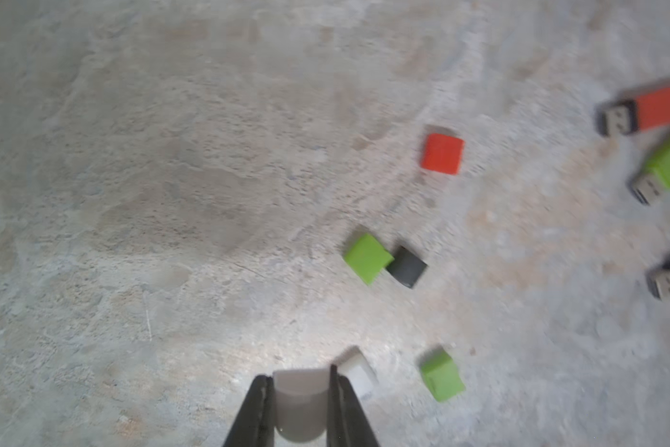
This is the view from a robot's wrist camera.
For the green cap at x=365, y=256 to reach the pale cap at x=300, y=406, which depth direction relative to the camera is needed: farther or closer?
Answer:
closer
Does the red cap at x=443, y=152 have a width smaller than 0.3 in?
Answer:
no
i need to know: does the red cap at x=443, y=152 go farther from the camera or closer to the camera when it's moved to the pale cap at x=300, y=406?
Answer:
closer
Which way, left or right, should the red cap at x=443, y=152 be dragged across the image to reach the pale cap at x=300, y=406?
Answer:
left
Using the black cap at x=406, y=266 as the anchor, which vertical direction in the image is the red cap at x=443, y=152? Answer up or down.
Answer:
up
